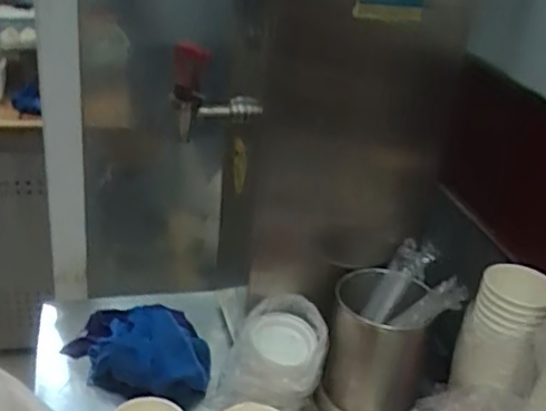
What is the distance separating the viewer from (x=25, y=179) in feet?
6.032

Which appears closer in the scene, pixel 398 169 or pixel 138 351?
pixel 138 351

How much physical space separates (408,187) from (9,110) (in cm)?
124.5

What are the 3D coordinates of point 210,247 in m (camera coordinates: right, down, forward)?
(-0.129, 0.087, 1.385)

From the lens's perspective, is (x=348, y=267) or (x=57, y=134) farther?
(x=57, y=134)

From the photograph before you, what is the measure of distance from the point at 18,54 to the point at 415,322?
147.0 centimetres

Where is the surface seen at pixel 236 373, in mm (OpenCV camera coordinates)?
(-46, 215, 863)

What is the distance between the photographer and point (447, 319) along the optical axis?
97.9 centimetres

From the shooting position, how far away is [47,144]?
105.0 cm

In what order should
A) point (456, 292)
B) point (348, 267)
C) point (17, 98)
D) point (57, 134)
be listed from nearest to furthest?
point (456, 292) < point (348, 267) < point (57, 134) < point (17, 98)

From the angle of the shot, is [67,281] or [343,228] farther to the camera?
[67,281]

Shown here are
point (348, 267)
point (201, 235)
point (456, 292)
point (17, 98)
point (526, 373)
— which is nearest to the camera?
point (526, 373)

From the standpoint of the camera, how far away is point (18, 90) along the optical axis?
1.812 meters

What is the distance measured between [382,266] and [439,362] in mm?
203

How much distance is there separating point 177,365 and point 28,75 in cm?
122.5

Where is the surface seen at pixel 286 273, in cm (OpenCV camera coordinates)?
(2.0, 9.9, 98.2)

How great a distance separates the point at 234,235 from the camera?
1.013 meters

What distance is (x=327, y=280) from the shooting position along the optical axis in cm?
94.5

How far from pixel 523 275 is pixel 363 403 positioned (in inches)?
12.90

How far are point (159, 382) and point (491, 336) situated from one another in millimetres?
430

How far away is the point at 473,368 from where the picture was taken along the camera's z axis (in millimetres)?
777

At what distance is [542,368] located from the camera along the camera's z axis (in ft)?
2.252

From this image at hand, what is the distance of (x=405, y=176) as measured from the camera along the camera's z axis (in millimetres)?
1005
